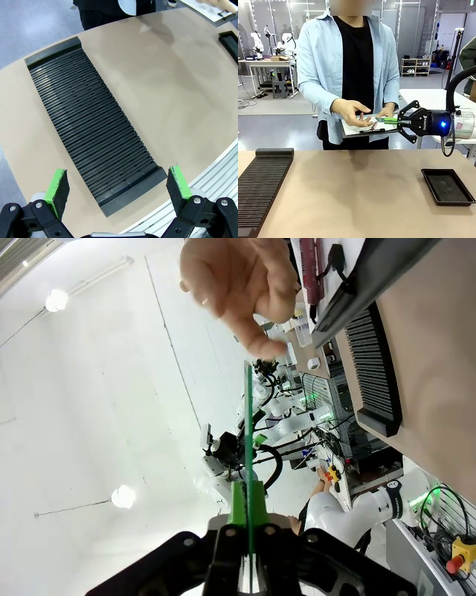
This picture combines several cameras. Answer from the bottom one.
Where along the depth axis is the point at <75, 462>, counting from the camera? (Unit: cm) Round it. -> 381 centimetres or so.
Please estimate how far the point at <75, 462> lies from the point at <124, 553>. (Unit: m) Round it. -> 1.66 metres or so.
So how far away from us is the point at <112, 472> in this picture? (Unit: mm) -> Somewhere near 4212 millimetres.
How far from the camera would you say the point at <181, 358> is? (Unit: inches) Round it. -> The depth is 151 inches.
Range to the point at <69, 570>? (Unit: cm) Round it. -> Maybe 290 centimetres.
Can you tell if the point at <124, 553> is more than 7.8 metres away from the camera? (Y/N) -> N
